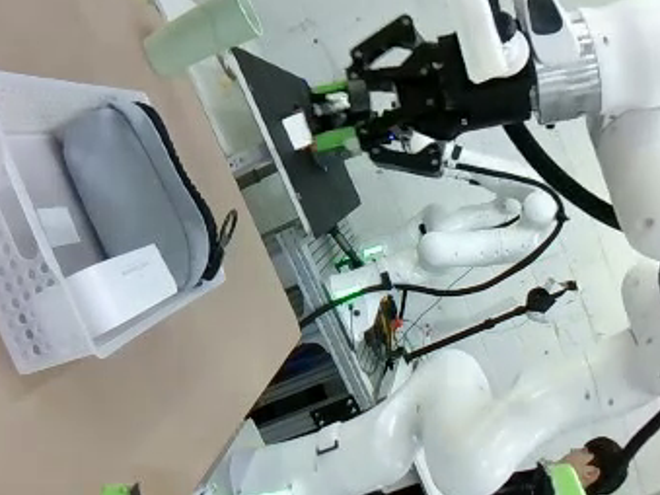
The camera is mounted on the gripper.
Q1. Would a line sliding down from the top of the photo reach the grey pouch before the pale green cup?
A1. no

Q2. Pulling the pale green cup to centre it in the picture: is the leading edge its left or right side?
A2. right

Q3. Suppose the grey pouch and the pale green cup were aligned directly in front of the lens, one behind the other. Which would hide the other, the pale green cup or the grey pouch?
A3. the grey pouch

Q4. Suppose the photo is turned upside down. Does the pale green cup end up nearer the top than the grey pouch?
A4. no

